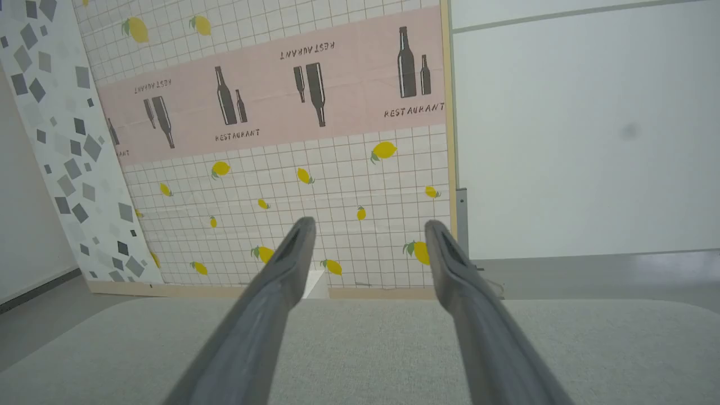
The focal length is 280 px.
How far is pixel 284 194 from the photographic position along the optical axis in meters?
0.953

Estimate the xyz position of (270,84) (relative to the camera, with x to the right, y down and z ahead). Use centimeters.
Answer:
(-28.0, -36.3, 85.7)

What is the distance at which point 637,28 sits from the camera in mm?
764

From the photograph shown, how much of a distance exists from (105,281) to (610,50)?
7.233ft

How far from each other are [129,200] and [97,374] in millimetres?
979

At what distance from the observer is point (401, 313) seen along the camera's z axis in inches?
16.12

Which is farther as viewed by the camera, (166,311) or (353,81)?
(353,81)

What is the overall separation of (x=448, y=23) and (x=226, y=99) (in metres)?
0.703

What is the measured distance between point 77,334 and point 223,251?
621mm

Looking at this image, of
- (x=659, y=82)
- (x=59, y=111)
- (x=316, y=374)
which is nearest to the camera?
(x=316, y=374)

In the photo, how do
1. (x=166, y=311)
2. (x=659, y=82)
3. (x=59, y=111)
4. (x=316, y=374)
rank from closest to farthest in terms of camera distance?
(x=316, y=374) < (x=166, y=311) < (x=659, y=82) < (x=59, y=111)

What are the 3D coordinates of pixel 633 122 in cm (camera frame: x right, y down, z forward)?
(83.9, -24.2, 82.8)

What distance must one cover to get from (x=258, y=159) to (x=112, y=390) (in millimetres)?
718

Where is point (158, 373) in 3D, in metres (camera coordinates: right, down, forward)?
(-0.257, 0.219, 0.343)

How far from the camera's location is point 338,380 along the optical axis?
303 mm

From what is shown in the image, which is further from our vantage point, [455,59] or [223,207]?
[223,207]

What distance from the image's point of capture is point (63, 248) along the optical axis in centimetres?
155.6

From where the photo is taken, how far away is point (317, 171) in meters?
0.907

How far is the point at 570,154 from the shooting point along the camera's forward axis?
2.916ft

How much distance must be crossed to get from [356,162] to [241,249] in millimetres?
572

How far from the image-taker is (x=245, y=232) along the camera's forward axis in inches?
40.68

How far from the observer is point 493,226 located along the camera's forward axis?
1006 mm

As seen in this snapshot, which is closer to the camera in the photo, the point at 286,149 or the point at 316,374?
the point at 316,374
